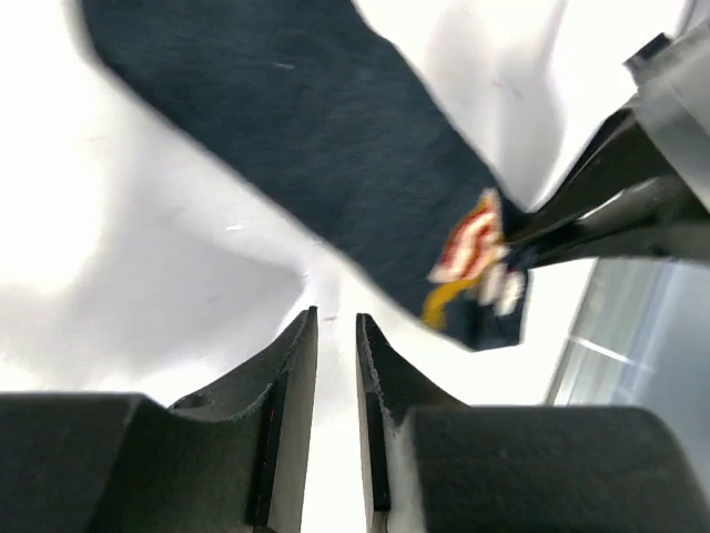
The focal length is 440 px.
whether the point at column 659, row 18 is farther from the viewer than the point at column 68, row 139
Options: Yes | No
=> Yes
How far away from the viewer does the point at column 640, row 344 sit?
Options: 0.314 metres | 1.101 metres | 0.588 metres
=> 0.314 metres
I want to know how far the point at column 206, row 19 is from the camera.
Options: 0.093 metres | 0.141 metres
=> 0.141 metres
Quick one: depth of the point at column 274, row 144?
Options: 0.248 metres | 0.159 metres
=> 0.159 metres
